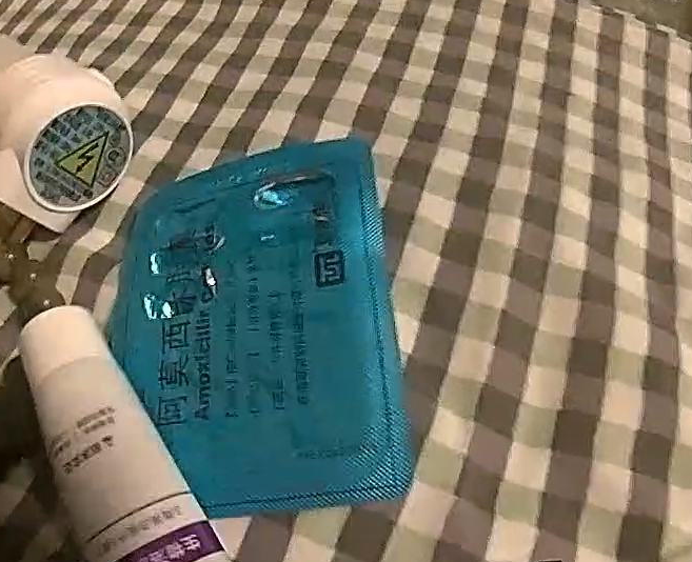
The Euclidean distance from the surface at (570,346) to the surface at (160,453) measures 9.0 cm.
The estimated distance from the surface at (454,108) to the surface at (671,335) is 9.1 cm.
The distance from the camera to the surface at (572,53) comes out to 20.7 cm.
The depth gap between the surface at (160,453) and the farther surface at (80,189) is 5.1 cm.
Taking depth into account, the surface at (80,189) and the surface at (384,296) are 9.1 cm apart.
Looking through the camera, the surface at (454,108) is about 19.0 cm away.
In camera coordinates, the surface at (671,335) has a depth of 14.1 cm.
